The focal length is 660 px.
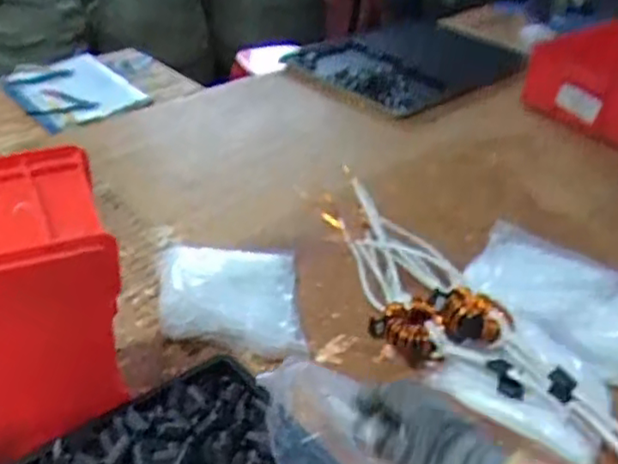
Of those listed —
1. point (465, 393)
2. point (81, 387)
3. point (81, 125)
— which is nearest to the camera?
point (81, 387)

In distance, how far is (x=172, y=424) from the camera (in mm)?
638

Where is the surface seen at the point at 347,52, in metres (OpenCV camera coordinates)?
(0.098, -0.458, 1.682)

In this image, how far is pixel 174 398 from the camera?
2.315 ft

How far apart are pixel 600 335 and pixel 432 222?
1.459 feet

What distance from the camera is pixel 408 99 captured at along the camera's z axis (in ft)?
5.507

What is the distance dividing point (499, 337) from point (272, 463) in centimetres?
36.9

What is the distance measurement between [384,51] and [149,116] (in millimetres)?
1009

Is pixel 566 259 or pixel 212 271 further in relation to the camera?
pixel 566 259

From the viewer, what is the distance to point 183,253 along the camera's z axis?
35.51 inches

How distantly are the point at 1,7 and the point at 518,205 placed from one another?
5.523ft

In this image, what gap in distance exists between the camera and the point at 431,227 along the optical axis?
4.122 feet

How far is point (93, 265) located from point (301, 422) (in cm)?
29.2

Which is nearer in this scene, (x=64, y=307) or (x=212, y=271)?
(x=64, y=307)

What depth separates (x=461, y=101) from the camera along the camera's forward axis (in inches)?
82.15

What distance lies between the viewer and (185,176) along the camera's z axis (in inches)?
45.06

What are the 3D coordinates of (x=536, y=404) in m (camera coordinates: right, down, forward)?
(0.269, 0.204, 0.778)

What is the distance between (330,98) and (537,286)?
0.702 metres

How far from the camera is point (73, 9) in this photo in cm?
206.5

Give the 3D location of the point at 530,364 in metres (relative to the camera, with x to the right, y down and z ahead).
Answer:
(0.269, 0.161, 0.797)

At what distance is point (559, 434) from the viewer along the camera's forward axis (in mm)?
767

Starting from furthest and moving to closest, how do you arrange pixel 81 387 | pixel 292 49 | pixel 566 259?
pixel 292 49 → pixel 566 259 → pixel 81 387

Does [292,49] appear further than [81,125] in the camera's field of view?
Yes
